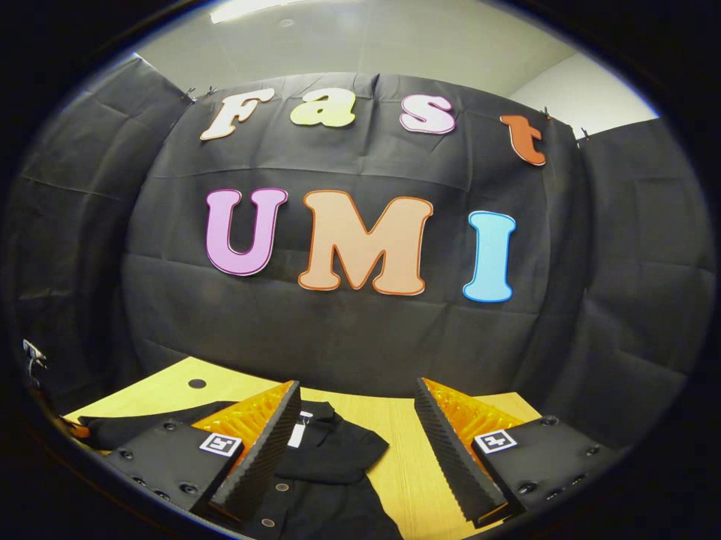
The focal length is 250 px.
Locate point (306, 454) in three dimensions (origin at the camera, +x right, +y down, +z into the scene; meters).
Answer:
(-0.112, 0.436, 0.369)

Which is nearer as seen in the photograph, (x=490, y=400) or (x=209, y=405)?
(x=209, y=405)

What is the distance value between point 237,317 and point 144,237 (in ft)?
1.935

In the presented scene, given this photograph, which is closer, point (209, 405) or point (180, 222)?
point (209, 405)

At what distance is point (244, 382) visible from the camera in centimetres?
65.3

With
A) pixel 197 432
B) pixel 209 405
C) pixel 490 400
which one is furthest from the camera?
pixel 490 400

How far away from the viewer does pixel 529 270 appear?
726mm

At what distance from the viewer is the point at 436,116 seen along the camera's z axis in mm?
762

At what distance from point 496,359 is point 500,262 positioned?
1.246ft

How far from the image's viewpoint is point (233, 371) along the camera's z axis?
702 millimetres

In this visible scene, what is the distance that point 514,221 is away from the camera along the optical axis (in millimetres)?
732

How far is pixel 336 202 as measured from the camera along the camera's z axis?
71.7 cm

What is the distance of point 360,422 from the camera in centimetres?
53.6

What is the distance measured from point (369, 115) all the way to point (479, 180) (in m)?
0.470

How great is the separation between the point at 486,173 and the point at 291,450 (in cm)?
108.0

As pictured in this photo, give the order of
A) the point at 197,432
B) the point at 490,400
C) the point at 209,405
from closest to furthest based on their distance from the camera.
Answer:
1. the point at 197,432
2. the point at 209,405
3. the point at 490,400

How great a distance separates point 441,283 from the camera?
0.722 m

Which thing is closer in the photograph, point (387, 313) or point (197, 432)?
point (197, 432)

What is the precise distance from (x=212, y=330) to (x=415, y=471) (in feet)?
2.520

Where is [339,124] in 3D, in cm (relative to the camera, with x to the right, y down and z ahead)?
(-6.9, -60.0, 74.7)

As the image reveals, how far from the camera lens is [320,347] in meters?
0.714

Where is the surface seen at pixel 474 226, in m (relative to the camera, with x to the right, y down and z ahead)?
(0.364, -0.165, 0.730)

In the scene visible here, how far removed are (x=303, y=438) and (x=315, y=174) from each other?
2.731 ft
